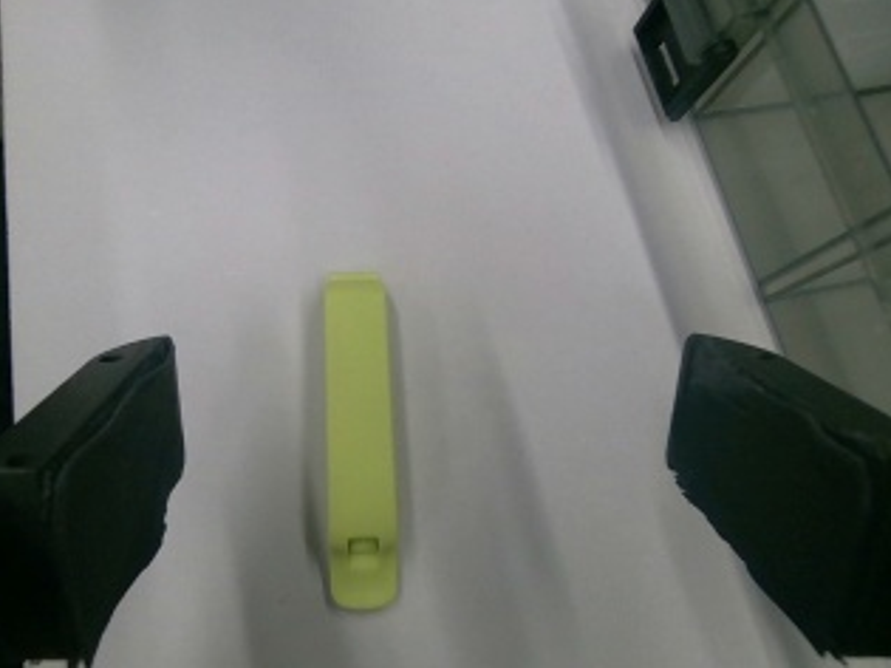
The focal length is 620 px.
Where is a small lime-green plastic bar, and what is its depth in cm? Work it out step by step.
Pixel: (363, 561)
Endpoints: (359, 272), (364, 609)
Size in the image = √((364 − 359)² + (609 − 272)²) = 337 px
Physical size ≈ 6.6 cm
Distance = focal length × physical size ÷ size in the image = 620 × 6.6 ÷ 337 = 12.1 cm
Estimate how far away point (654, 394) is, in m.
0.134
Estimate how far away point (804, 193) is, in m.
0.121
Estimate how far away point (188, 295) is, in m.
0.137
